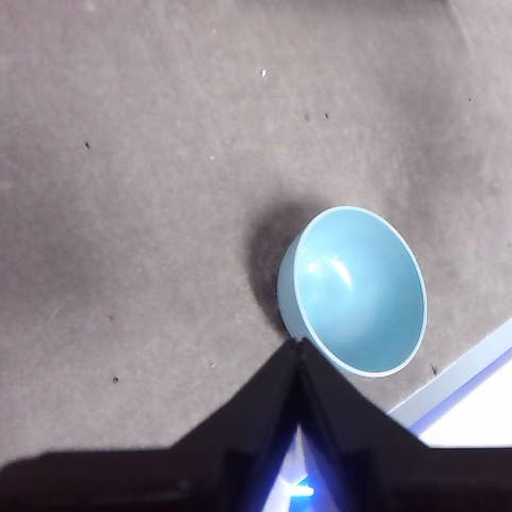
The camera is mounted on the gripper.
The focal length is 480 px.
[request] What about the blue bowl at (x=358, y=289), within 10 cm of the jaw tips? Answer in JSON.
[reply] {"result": false}
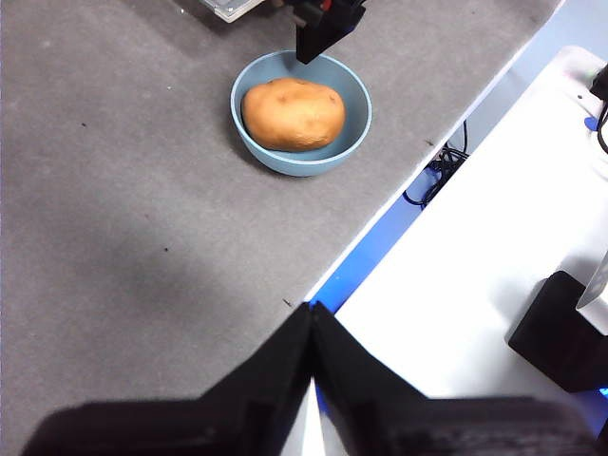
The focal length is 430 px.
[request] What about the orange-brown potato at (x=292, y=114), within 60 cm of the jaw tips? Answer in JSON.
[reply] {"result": true}
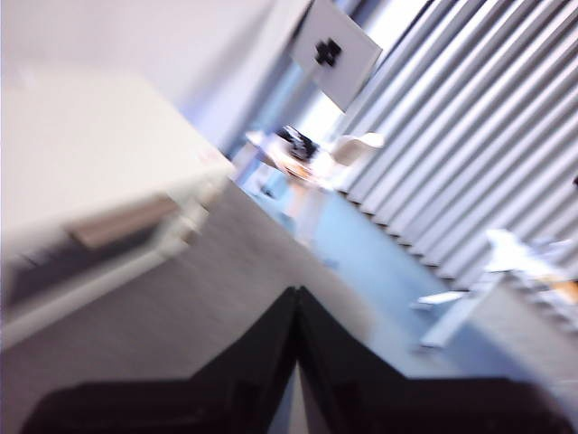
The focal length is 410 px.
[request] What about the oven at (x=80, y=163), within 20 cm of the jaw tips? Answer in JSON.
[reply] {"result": false}
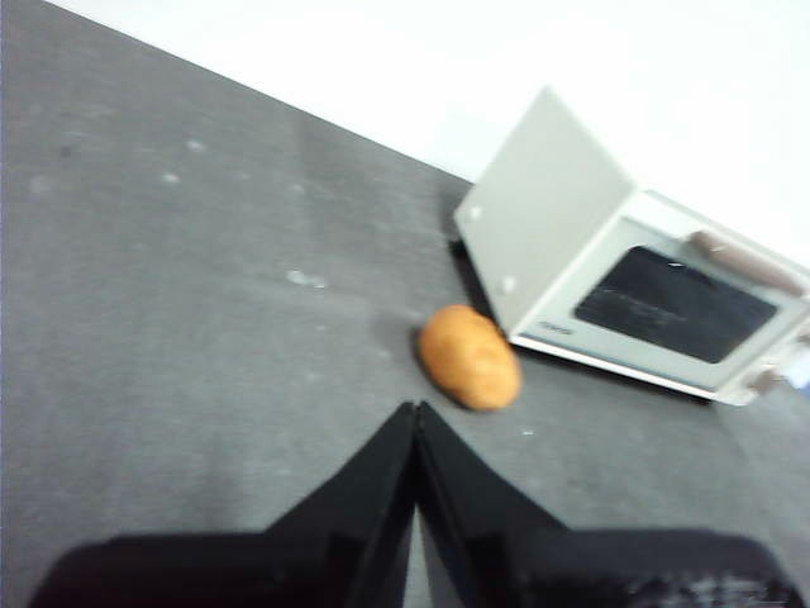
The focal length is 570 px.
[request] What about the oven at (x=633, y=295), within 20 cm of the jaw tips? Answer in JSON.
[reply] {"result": false}
